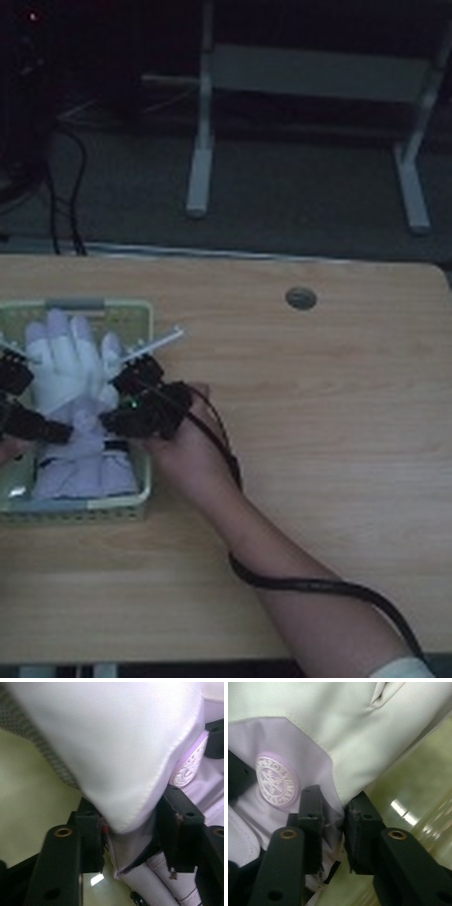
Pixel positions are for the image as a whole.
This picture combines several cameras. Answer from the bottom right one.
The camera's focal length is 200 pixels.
Of point (x=435, y=776) and the glove near (x=309, y=724), the one sitting further away is point (x=435, y=776).
The segment joining point (x=317, y=813) and the glove near (x=309, y=724) has a length of 3.6 centimetres.
Point (x=273, y=724) has a depth from the camera of 8.1 centimetres.
